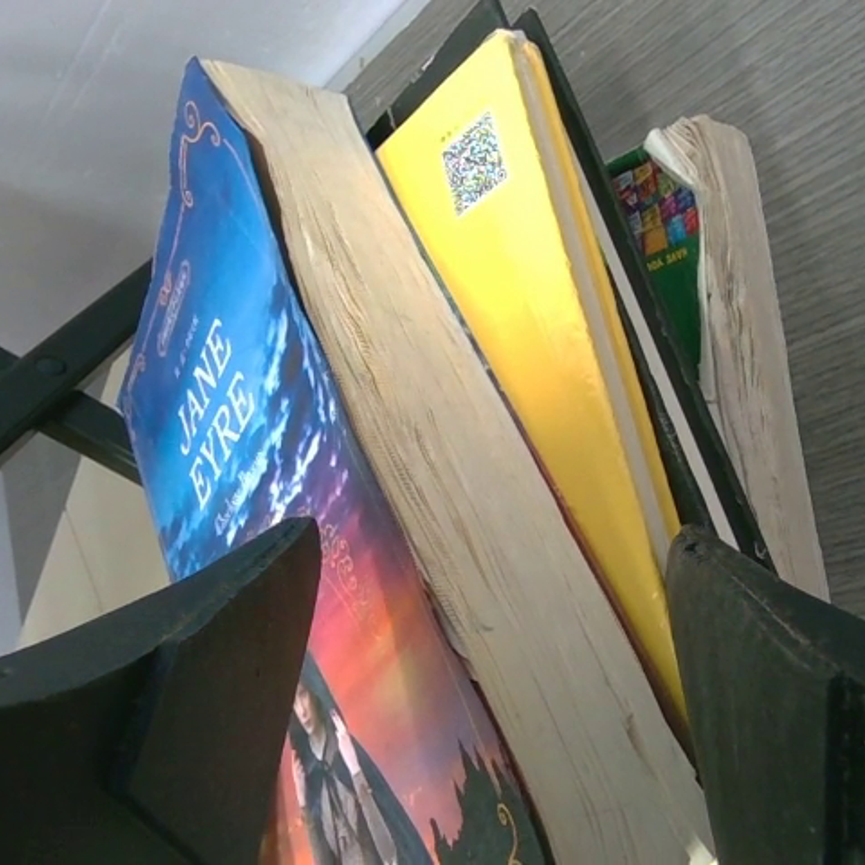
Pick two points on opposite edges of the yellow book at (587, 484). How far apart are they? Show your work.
Actual size ≈ 14.7 cm
Opposite edges: (449, 77), (663, 705)
Apparent size = √((663 - 449)² + (705 - 77)²) = 663 px
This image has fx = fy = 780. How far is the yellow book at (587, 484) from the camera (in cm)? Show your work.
Depth = focal length · actual size / apparent size = 780 · 14.7 / 663 = 17.3 cm
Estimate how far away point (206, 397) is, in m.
0.218
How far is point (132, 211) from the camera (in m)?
0.481
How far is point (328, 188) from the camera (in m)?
0.187
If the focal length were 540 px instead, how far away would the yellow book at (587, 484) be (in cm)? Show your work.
Depth = focal length · actual size / apparent size = 540 · 14.7 / 663 = 12.0 cm
